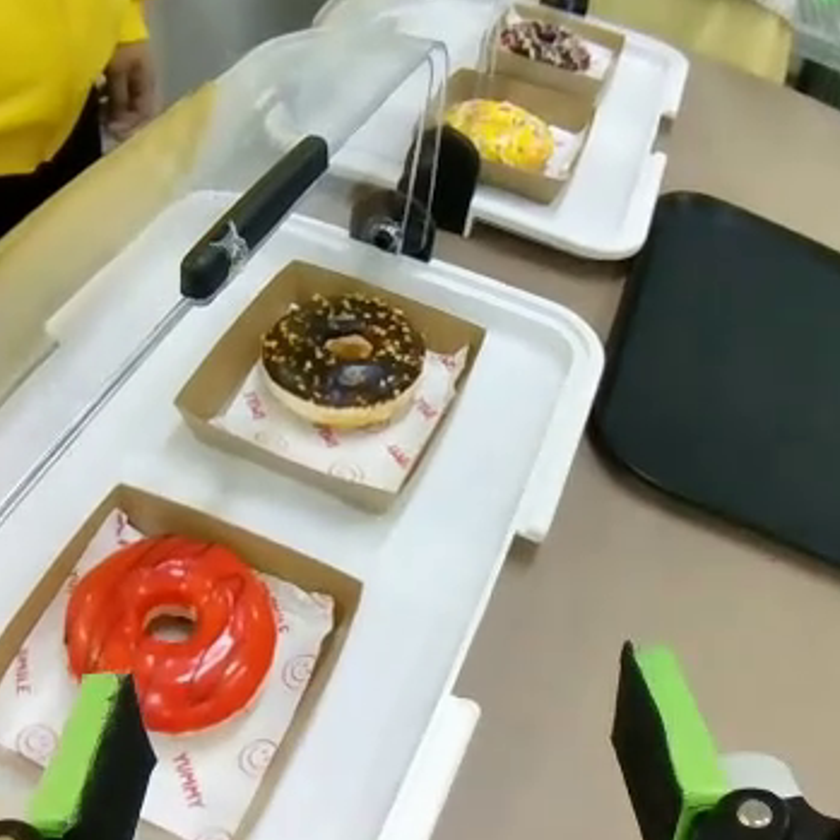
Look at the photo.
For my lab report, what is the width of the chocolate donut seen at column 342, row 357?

Approximately 8.8 cm.

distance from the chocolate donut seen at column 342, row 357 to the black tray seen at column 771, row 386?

Approximately 30.4 cm.

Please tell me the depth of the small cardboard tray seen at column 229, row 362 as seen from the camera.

Approximately 48.7 cm.

